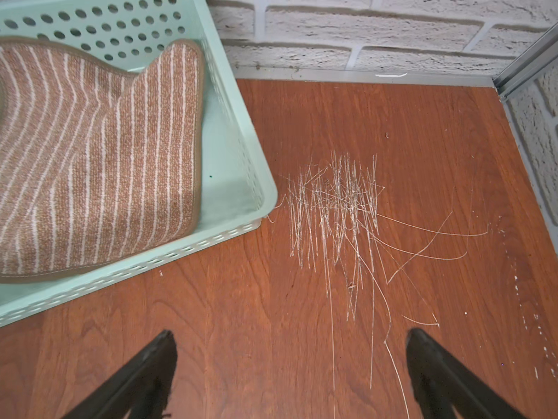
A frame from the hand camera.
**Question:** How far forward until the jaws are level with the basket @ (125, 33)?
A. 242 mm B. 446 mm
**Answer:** A. 242 mm

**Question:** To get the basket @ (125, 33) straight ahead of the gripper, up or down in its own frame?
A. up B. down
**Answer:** A. up

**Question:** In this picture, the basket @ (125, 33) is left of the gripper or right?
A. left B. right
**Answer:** A. left

